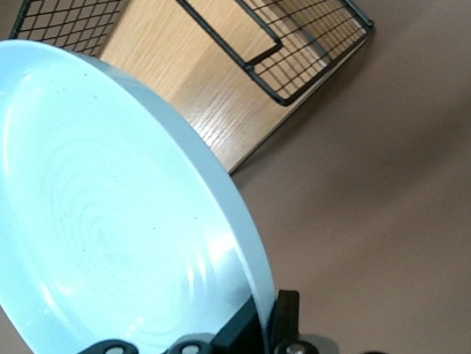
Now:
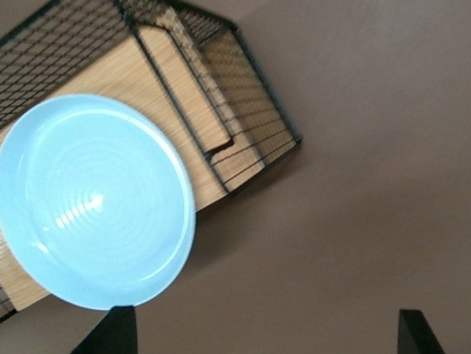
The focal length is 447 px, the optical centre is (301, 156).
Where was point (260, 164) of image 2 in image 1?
[323, 62]
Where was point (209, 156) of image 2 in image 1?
[250, 67]
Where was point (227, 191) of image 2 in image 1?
[279, 101]
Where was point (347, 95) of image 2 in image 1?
out of view
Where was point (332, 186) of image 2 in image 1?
[419, 67]
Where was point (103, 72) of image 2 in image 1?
[141, 9]
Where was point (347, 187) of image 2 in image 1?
[436, 64]
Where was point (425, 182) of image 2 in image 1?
out of view
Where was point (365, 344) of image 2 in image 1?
out of view
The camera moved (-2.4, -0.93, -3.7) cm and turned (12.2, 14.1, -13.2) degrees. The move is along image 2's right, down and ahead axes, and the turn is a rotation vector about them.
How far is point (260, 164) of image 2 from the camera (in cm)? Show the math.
Match in image 1: (323, 62)
Lens distortion: small
With the camera's turn undone = (323, 62) rotated by (-12.2, -14.1, 13.2) degrees = (223, 152)
Parallax in x = 223 - 260 = -37 px
Pixels from centre = 223 - 301 = -78 px
Depth = (focal length × move right - pixels from centre × move ahead) / parallax = (447 × (-2.4) - (-78) × (-3.7)) / (-37) = (-1072.8 - 288.6) / (-37) = -1361.4 / (-37) = 36.8 cm
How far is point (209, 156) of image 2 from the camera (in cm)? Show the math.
Match in image 1: (250, 67)
Lens distortion: small
With the camera's turn undone = (250, 67) rotated by (-12.2, -14.1, 13.2) degrees = (148, 138)
Parallax in x = 148 - 209 = -61 px
Pixels from centre = 148 - 301 = -153 px
Depth = (focal length × move right - pixels from centre × move ahead) / parallax = (447 × (-2.4) - (-153) × (-3.7)) / (-61) = (-1072.8 - 566.1) / (-61) = -1638.9 / (-61) = 26.9 cm
